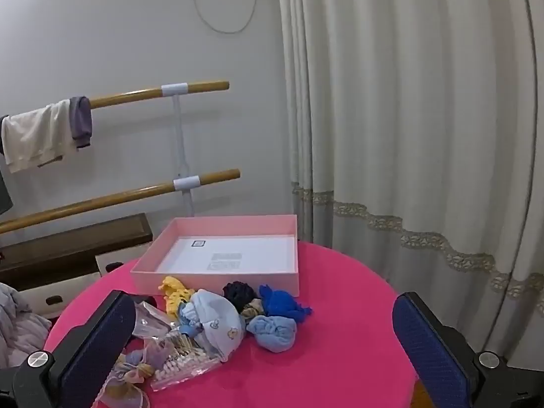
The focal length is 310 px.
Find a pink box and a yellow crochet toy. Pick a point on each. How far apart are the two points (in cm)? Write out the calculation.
Pink box: at (209, 253), depth ≈ 61.8 cm
Yellow crochet toy: at (176, 293), depth ≈ 43.9 cm
Offset across the image ≈ 4.3 cm
Depth offset = 61.8 − 43.9 = 17.9 cm
Total distance = √(offset across the image² + depth offset²) = √(4.3² + 17.9²) = 18.4 cm
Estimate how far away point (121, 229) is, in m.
1.499
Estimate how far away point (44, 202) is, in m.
1.423
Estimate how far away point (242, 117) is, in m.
1.853
